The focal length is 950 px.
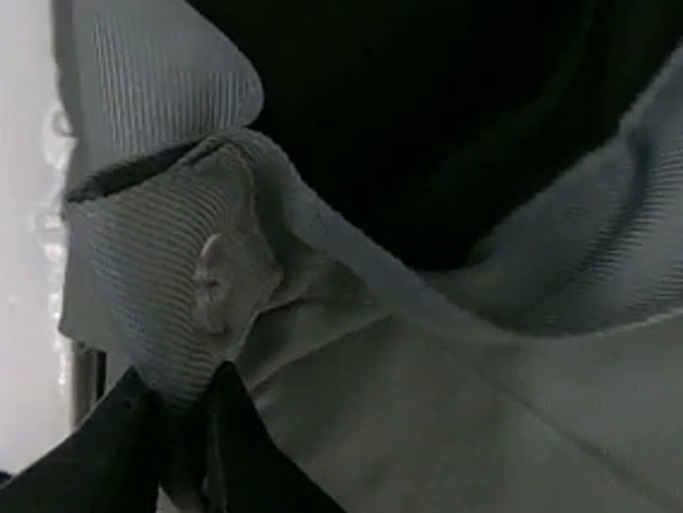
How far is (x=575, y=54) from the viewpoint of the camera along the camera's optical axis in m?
0.204

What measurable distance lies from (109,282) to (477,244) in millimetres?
103

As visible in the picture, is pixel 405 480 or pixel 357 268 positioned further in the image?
pixel 405 480

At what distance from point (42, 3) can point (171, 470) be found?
5.85 inches

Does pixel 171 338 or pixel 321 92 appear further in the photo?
pixel 321 92

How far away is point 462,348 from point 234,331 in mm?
90

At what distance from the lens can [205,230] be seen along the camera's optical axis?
0.141 metres

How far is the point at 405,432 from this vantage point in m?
0.237

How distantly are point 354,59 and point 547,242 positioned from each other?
57 mm

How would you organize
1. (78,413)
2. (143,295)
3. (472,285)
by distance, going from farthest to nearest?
(78,413) > (472,285) > (143,295)

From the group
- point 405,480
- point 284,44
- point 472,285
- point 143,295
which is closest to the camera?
point 143,295

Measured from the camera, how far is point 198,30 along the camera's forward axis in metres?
0.144

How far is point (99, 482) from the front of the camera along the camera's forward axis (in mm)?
92

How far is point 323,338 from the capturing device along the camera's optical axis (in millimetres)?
214

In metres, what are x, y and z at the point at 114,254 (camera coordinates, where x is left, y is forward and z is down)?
(0.032, 0.131, 0.000)

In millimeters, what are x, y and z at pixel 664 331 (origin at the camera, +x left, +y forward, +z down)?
(-72, 222, 17)

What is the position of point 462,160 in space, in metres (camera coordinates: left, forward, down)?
(-0.026, 0.211, -0.021)

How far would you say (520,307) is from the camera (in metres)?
0.210

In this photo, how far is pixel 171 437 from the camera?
0.135 metres

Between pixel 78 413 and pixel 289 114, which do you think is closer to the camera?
pixel 289 114

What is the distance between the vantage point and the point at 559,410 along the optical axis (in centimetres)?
23.2

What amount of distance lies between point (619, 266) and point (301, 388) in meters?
0.079
